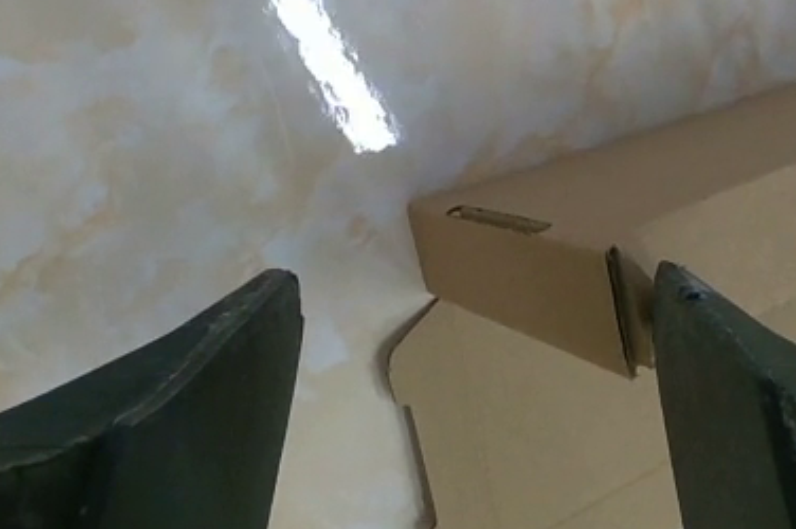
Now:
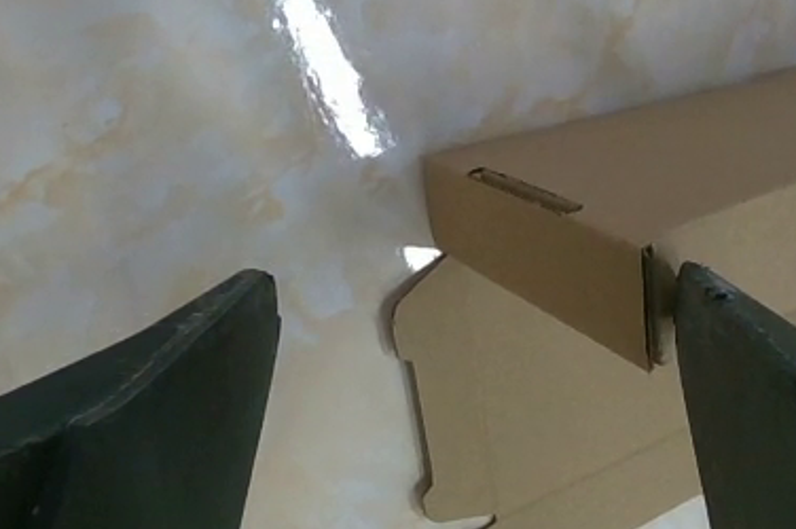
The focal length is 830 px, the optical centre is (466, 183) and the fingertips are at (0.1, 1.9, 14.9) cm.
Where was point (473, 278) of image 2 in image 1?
[466, 318]
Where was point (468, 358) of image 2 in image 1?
[465, 398]
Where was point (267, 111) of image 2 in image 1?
[251, 179]
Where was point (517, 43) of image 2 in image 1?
[496, 86]
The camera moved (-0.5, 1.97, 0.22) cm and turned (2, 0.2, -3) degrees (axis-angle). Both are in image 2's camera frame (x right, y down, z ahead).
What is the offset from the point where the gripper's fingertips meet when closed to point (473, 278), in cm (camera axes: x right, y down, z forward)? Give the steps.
Match in image 1: (466, 318)
Lens distortion: small
With the camera's turn undone = (466, 318) rotated by (-2, -0.2, 3) degrees = (455, 348)
Parallax in y = 348 − 278 = 70 px
Pixels from centre = 348 − 183 = 165 px
Depth = (focal length × move down − pixels from centre × move ahead) ÷ parallax = (830 × 1.97 − 165 × 0.22) ÷ 70 = (1635.1 − 36.3) ÷ 70 = 1598.8 ÷ 70 = 22.8 cm
Right of the camera = (x − centre x) × depth ÷ focal length = (473 − 466) × 22.8 ÷ 830 = 0.2 cm
Down from the camera = (y − centre y) × depth ÷ focal length = (278 − 183) × 22.8 ÷ 830 = 2.6 cm
From the fingertips = (right, down, depth) − fingertips = (0.2, 2.6, 22.8) − (0.1, 1.9, 14.9) = (0.1, 0.7, 7.9) cm
Is that point where the fingertips would close? no
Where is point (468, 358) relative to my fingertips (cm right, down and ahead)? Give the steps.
Match in image 1: (465, 398)
Lens distortion: small
With the camera's turn undone = (465, 398) rotated by (-2, -0.2, 3) degrees = (450, 429)
Parallax in y = 429 − 358 = 71 px
Pixels from centre = 429 − 183 = 246 px
Depth = (focal length × move down − pixels from centre × move ahead) ÷ parallax = (830 × 1.97 − 246 × 0.22) ÷ 71 = (1635.1 − 54.12) ÷ 71 = 1580.98 ÷ 71 = 22.3 cm
Right of the camera = (x − centre x) × depth ÷ focal length = (468 − 466) × 22.3 ÷ 830 = 0.1 cm
Down from the camera = (y − centre y) × depth ÷ focal length = (358 − 183) × 22.3 ÷ 830 = 4.7 cm
From the fingertips = (right, down, depth) − fingertips = (0.1, 4.7, 22.3) − (0.1, 1.9, 14.9) = (0.0, 2.8, 7.4) cm
Is that point where the fingertips would close? no
